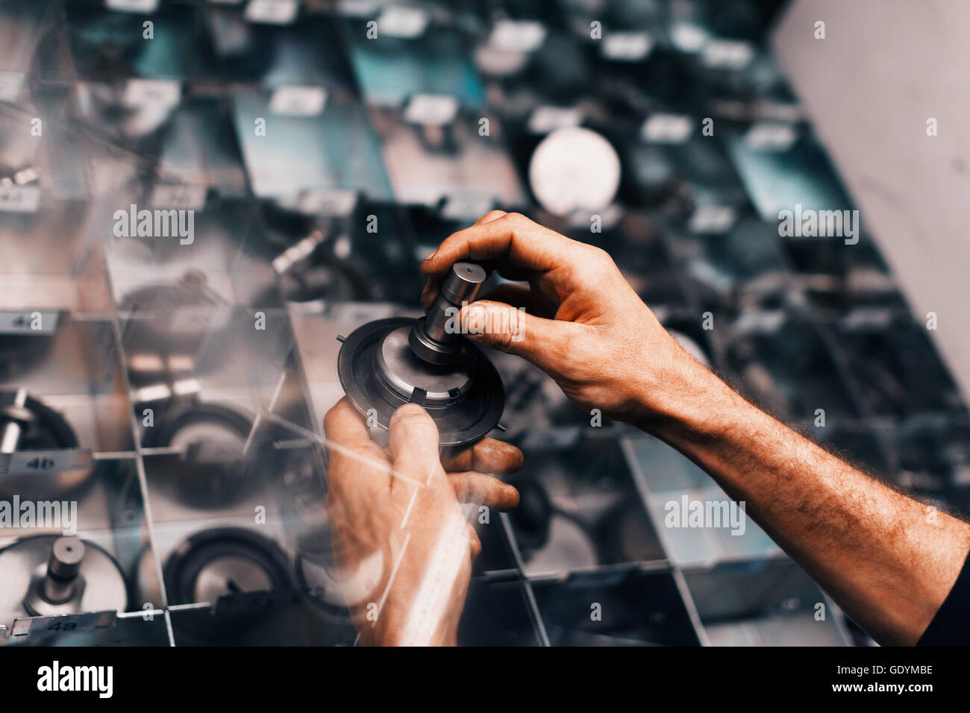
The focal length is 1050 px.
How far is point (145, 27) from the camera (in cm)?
73.5
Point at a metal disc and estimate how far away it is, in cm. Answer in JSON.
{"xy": [387, 399], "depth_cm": 49.8}
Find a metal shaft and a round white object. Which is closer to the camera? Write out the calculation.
Metal shaft: pixel (445, 315), depth ≈ 49.5 cm
Round white object: pixel (574, 171), depth ≈ 93.5 cm
Depths: 49.5 < 93.5
Answer: metal shaft
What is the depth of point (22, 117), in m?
0.61
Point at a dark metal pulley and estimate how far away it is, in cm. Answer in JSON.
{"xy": [425, 367], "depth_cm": 50.6}
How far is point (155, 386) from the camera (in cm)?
56.8
